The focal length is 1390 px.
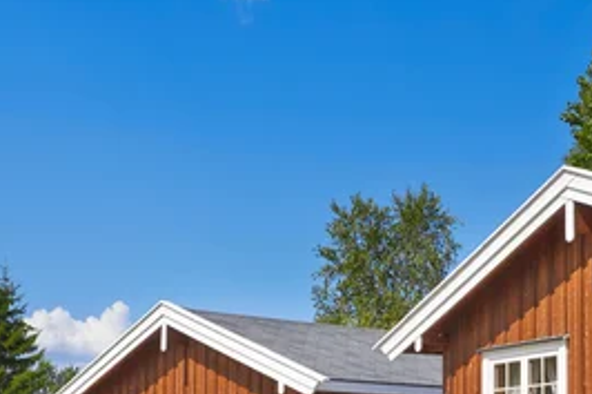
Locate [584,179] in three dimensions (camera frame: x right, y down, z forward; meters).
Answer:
(3.37, -0.20, 16.32)

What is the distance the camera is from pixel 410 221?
69566 millimetres

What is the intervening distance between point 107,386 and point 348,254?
4507 centimetres

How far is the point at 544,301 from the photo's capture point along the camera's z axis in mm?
17094

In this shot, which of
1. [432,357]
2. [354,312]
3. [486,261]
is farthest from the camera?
[354,312]

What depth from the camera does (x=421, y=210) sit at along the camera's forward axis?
229 feet

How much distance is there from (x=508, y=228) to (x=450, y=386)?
250cm

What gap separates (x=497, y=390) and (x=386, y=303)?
50.2 metres

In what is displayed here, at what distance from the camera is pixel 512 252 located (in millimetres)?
17459

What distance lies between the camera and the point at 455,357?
1854cm

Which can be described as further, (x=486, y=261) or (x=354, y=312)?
(x=354, y=312)

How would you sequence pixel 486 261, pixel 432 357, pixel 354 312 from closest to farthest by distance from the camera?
1. pixel 486 261
2. pixel 432 357
3. pixel 354 312

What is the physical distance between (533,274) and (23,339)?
2142 inches

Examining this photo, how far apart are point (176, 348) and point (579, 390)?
8584 millimetres

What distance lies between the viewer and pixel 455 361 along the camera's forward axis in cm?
1852

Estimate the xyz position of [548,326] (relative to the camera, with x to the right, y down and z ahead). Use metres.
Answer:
(3.09, 1.58, 16.97)

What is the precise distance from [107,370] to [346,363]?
536cm

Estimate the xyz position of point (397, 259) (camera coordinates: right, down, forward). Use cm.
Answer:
(507, 313, 6959)

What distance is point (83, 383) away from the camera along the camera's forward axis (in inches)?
986

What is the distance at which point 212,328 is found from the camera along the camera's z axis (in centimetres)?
2177

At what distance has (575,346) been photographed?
1651 cm
